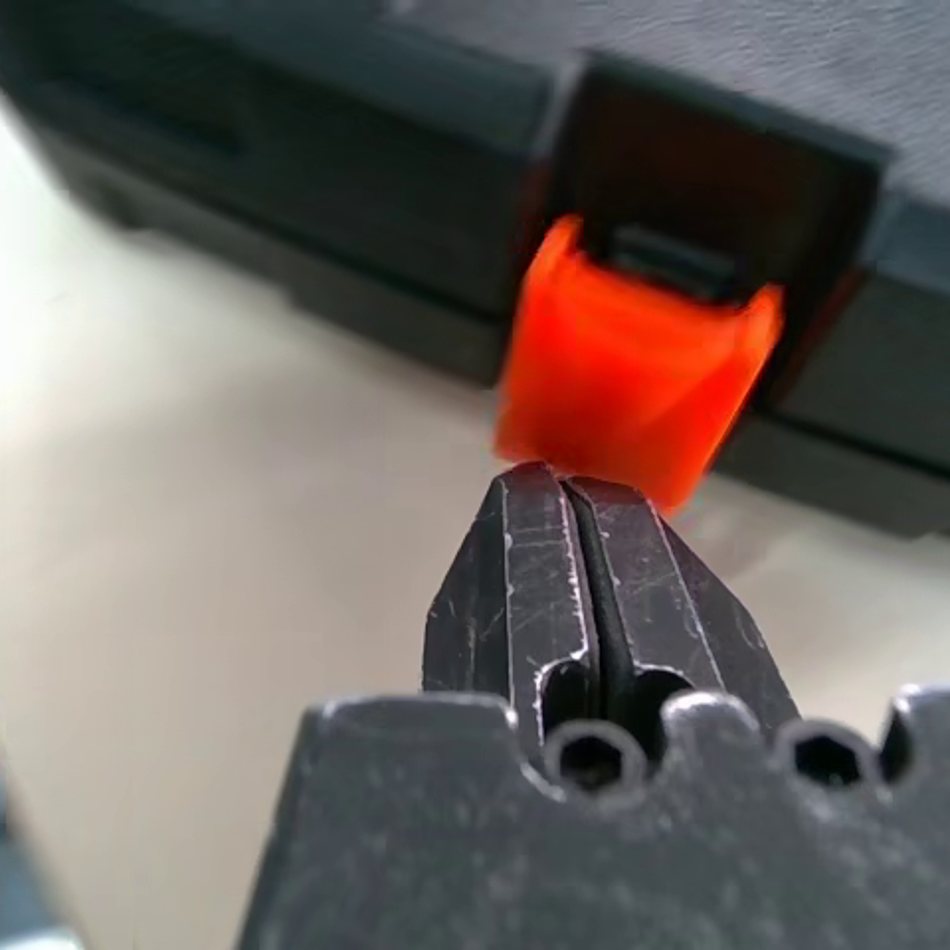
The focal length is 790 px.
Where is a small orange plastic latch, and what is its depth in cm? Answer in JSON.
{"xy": [628, 377], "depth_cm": 8.8}
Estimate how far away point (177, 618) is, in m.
0.12
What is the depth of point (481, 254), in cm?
9.9
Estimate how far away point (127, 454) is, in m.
0.12
